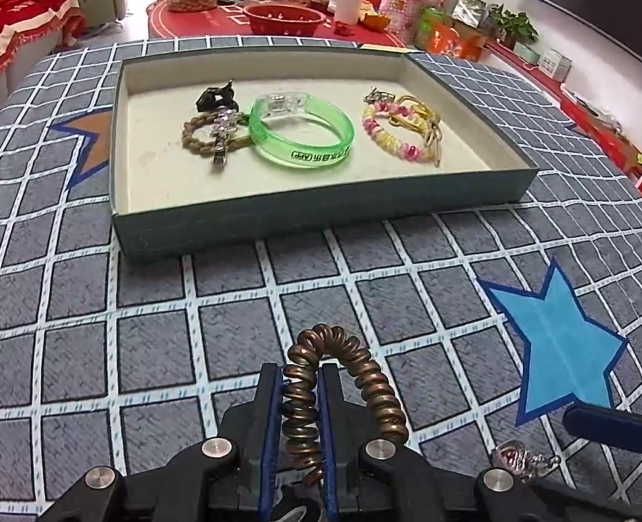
Determine the distance from the blue star at pixel [559, 342] to the clip at pixel [223, 126]. (in centimeters) Tell me briefly.
=> Just about 25.6 cm.
Say which is nearer to the lens: the cluttered red table at pixel [204, 26] or the orange star at pixel [91, 142]. Tell me briefly.
=> It's the orange star.
Say which is more distant from the camera: the blue star at pixel [559, 342] or the spot at pixel [562, 138]. Tell me briefly.
=> The spot at pixel [562, 138] lies farther out.
What's the depth to the spot at pixel [24, 295]? (in centimeters) Tell me briefly.
=> About 15.2 cm.
Is the shallow teal box at pixel [316, 225] more in the foreground than the clip at pixel [223, 126]? (Y/N)
=> Y
